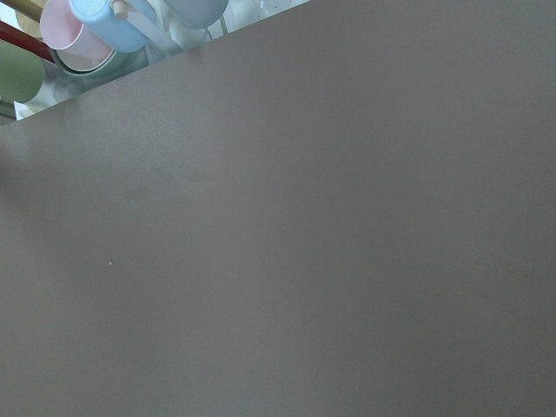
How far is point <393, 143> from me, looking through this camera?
About 40.4 centimetres.
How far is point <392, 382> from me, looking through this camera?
About 39.7 centimetres.
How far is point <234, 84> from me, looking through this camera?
About 45.3 centimetres.
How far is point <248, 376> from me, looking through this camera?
About 43.9 centimetres.
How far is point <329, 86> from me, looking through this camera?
About 42.4 centimetres.
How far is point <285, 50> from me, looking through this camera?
About 43.8 centimetres.
